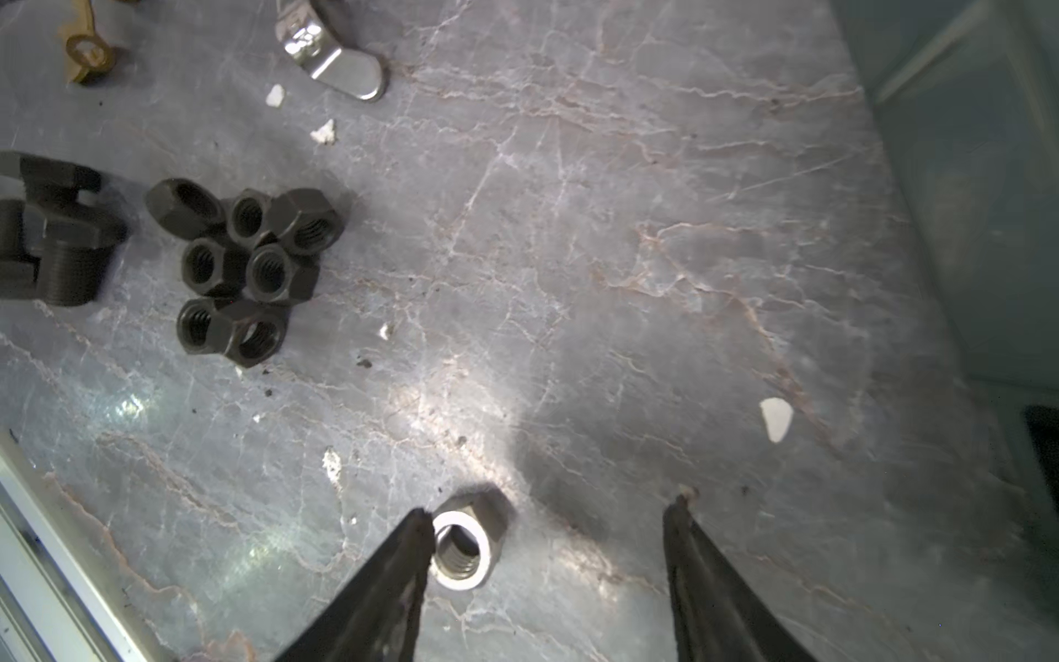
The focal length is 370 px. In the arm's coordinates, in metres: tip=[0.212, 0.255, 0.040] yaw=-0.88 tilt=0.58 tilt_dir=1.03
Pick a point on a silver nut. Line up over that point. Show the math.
Silver nut: at (469, 518)
Where the gripper would land: (559, 490)
Error right in the picture: about -0.027 m
Error up in the picture: about -0.006 m
Picture right, in the arm's axes = (cos(yaw), sin(yaw)) = (cos(-0.88), sin(-0.88)) = (0.637, -0.771)
Picture up, in the arm's axes = (-sin(yaw), cos(yaw)) = (0.771, 0.637)
Move = error right * picture right + error up * picture up = -0.027 * (0.637, -0.771) + (-0.006) * (0.771, 0.637) = (-0.022, 0.017) m
Target = tip + move = (0.212, 0.255) + (-0.022, 0.017) = (0.190, 0.272) m
Length of the move = sqrt((-0.022)^2 + 0.017^2) = 0.028 m
Lined up before moving (within 0.02 m)? 0.028 >= 0.02, so no
